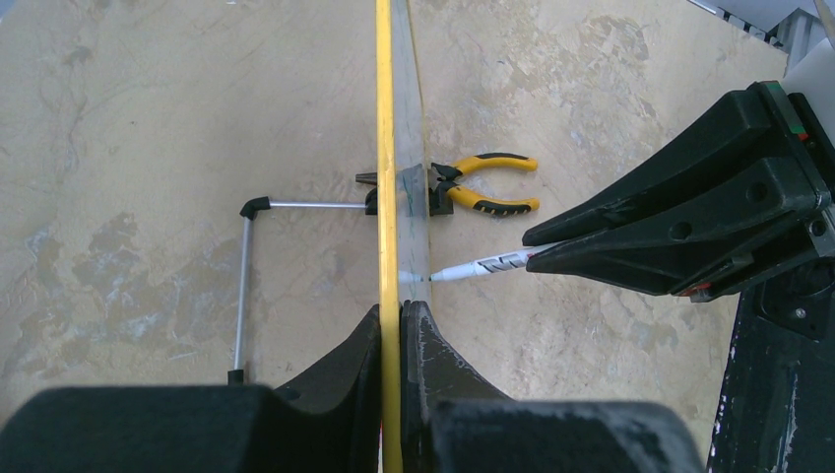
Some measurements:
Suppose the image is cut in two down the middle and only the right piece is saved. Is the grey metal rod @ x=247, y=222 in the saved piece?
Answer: no
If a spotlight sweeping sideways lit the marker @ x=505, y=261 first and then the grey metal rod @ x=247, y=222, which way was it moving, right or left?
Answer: left
